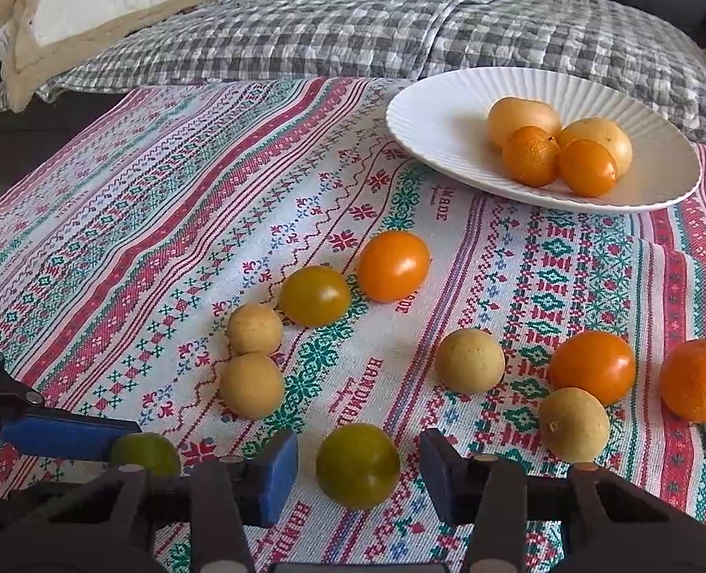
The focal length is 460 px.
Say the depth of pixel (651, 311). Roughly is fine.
Roughly 19 centimeters from the viewpoint.

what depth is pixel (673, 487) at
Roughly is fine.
Its depth is about 13 centimeters.

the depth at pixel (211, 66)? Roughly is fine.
50 centimeters from the camera.

